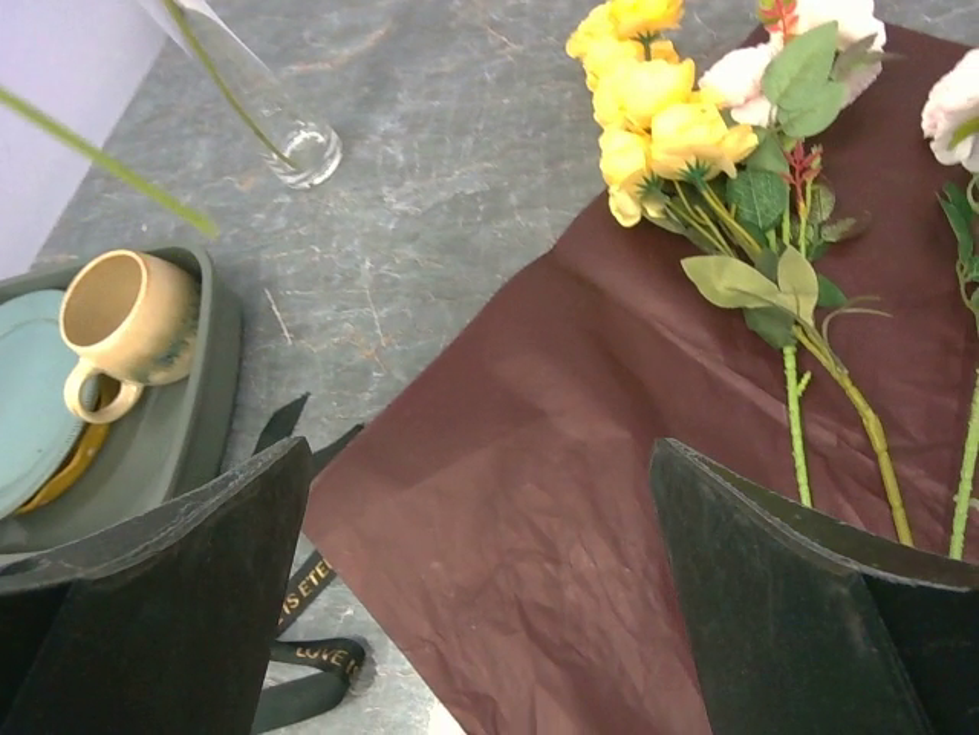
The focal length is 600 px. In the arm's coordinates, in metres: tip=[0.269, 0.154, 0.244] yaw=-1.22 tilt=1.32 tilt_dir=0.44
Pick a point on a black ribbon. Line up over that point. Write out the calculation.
Black ribbon: at (291, 703)
Going straight down, the gripper lands at: (616, 563)
Offset right in the picture ~ -0.212 m
Offset up in the picture ~ -0.076 m
Picture right, in the arm's axes = (cos(yaw), sin(yaw)) = (cos(-1.22), sin(-1.22)) = (0.344, -0.939)
Picture up, in the arm's axes = (-sin(yaw), cos(yaw)) = (0.939, 0.344)
Move = offset right * picture right + offset up * picture up = -0.212 * (0.344, -0.939) + (-0.076) * (0.939, 0.344) = (-0.144, 0.173) m
New position = tip + move = (0.269, 0.154) + (-0.144, 0.173) = (0.125, 0.327) m
Distance to move = sqrt((-0.144)**2 + 0.173**2) = 0.225 m
Already lined up (within 0.02 m)? 0.225 >= 0.02, so no
